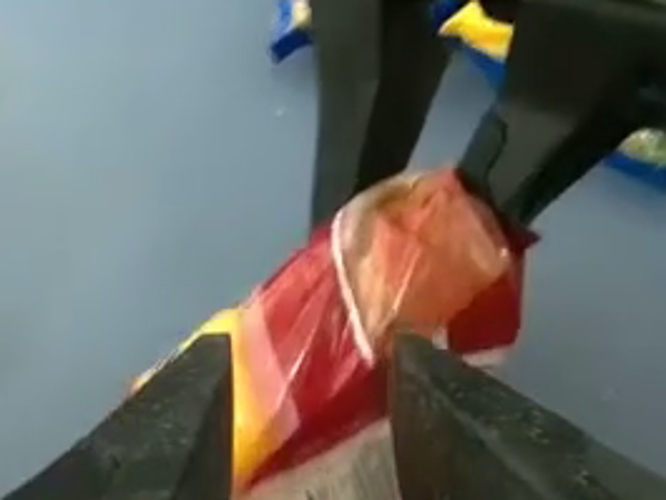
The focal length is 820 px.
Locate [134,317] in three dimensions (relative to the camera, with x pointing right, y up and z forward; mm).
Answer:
(-71, -24, 283)

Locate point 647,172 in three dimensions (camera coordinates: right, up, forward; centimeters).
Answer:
(10.8, 2.7, 29.6)

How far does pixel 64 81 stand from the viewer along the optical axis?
0.385 m

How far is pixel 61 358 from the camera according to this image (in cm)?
27.4

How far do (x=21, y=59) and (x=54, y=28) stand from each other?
28 mm

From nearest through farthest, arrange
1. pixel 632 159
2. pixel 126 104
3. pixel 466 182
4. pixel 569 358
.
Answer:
pixel 466 182 < pixel 569 358 < pixel 632 159 < pixel 126 104

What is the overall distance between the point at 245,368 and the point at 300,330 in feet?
0.038

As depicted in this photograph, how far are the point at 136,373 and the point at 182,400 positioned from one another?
0.634 ft

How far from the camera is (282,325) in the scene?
5.60 inches

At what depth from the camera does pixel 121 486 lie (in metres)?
0.064

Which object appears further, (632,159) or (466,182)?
(632,159)

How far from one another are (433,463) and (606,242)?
0.215m

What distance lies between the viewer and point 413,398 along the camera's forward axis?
0.095m

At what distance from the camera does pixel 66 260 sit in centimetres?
30.5

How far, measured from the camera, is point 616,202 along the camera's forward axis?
298 millimetres

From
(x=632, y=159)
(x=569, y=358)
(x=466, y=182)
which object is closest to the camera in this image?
(x=466, y=182)

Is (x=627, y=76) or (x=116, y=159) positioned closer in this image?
(x=627, y=76)

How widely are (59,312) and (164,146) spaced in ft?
0.302

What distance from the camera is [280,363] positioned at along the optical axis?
0.455 feet

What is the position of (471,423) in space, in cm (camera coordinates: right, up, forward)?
(1.3, -1.6, 8.0)

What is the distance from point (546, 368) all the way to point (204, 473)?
0.196 metres

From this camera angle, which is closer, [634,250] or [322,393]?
[322,393]

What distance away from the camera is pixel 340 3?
159 millimetres
